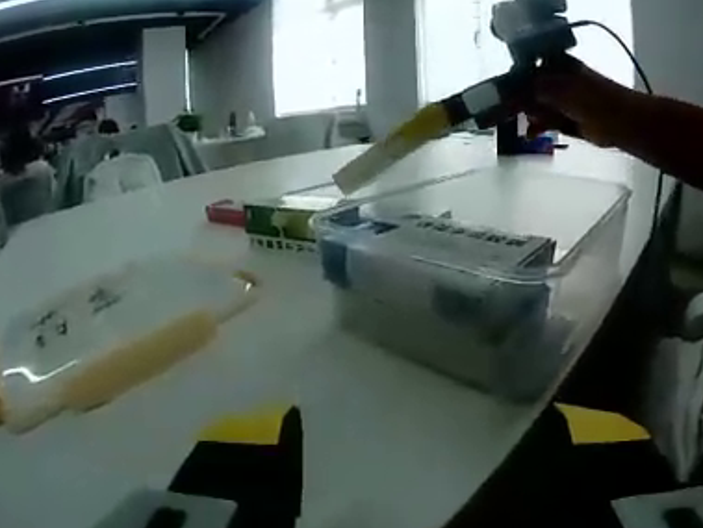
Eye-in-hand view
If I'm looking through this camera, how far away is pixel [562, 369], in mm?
Close to 187 millimeters.

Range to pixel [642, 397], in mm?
Depth: 249 millimeters.

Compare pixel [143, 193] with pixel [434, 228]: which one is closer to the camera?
It looks like pixel [434, 228] is nearer.

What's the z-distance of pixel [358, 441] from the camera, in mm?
Maybe 167 millimeters.

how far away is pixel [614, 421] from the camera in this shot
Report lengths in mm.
78 millimeters, roughly.

